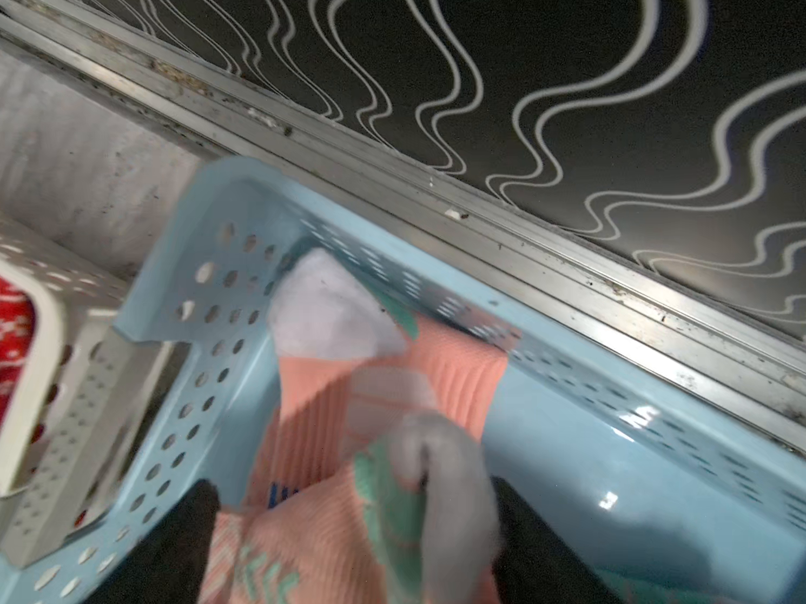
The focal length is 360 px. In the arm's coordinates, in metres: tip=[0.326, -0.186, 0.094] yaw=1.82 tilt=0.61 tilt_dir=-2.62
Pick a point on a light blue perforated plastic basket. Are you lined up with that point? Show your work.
Light blue perforated plastic basket: pixel (676, 499)
Going straight down, the gripper lands at: (379, 447)
Offset right in the image ≈ 0.121 m
Offset up in the image ≈ -0.020 m
Image right, in the arm's axes = (cos(yaw), sin(yaw)) = (cos(1.82), sin(1.82)) = (-0.247, 0.969)
Image up, in the arm's axes = (-sin(yaw), cos(yaw)) = (-0.969, -0.247)
Move = offset right * image right + offset up * image up = 0.121 * (-0.247, 0.969) + (-0.020) * (-0.969, -0.247) = (-0.011, 0.122) m
Target = tip + move = (0.326, -0.186) + (-0.011, 0.122) = (0.315, -0.064) m
Distance to move = sqrt((-0.011)^2 + 0.122^2) = 0.122 m
Lined up (within 0.02 m)? 0.122 >= 0.02, so no
